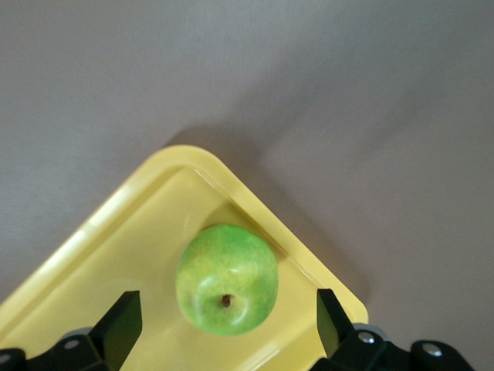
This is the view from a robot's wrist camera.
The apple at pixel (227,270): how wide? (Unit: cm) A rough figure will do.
8 cm
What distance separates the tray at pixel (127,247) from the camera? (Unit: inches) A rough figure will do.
10 in
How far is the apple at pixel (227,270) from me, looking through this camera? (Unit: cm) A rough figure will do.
20 cm
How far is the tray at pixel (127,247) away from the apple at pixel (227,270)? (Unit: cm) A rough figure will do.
11 cm
